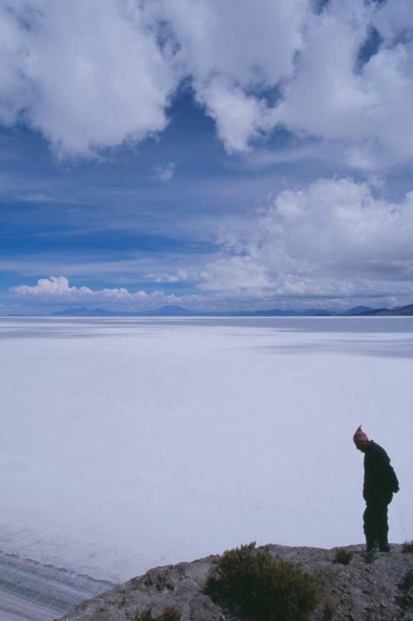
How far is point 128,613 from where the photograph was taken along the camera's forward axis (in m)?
3.32

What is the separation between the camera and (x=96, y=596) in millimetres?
3997

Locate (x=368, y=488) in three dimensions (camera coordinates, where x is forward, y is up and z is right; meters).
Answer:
(4.25, -1.94, 1.76)

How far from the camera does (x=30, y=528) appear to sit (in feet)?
17.7

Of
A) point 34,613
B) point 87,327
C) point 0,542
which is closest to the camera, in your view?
point 34,613

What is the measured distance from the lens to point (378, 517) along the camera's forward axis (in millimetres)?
4237

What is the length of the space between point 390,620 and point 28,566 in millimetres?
3830

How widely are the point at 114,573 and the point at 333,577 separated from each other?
7.92ft

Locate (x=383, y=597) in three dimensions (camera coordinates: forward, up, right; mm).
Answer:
(3521, -2570, 1586)

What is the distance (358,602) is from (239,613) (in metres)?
1.06

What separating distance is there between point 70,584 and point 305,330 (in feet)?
175

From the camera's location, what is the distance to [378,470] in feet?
13.7

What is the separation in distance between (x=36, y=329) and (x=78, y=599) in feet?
213

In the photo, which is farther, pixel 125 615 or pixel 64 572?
pixel 64 572

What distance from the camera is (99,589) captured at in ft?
13.7

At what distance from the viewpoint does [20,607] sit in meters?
3.89

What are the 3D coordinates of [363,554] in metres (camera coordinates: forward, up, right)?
(4.12, -2.57, 1.65)

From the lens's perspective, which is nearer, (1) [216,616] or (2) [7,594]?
(1) [216,616]

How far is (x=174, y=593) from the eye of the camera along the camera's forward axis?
11.5 feet

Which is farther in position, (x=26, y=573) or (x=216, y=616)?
(x=26, y=573)

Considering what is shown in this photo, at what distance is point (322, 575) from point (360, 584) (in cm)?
34

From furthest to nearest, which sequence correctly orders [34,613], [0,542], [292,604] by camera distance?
1. [0,542]
2. [34,613]
3. [292,604]

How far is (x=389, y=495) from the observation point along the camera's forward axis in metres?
4.19
